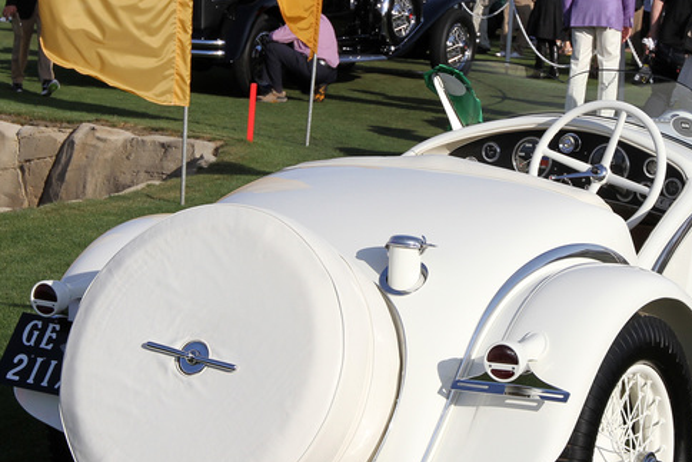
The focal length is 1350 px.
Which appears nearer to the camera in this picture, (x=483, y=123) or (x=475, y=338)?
(x=475, y=338)

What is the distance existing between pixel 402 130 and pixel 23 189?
360 cm

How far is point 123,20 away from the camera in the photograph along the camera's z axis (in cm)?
939

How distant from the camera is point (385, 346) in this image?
3540mm

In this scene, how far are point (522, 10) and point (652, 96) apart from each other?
49.8ft

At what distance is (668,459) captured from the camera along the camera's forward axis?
400 cm

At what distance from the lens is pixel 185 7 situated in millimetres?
9280

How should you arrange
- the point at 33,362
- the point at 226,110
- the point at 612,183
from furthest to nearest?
the point at 226,110 > the point at 612,183 > the point at 33,362

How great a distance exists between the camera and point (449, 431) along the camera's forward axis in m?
3.60

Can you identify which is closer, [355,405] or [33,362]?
[355,405]

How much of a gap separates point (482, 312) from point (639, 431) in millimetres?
625

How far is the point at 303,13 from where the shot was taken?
11.2 m

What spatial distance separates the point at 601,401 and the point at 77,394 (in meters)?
1.39

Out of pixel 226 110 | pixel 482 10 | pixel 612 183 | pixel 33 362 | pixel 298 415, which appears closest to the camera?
pixel 298 415

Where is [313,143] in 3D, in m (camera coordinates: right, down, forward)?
(-0.28, -0.78, 11.97)

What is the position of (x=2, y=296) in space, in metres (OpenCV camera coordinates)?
(-1.80, 0.34, 7.17)

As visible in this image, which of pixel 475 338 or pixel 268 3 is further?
pixel 268 3

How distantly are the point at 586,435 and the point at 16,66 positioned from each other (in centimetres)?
1173

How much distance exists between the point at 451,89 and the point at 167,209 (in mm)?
3817

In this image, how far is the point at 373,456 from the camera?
3522mm

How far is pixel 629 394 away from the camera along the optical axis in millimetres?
3868

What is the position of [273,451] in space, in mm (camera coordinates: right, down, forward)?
(-176, 541, 3340)

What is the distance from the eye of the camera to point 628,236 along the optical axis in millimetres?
4384
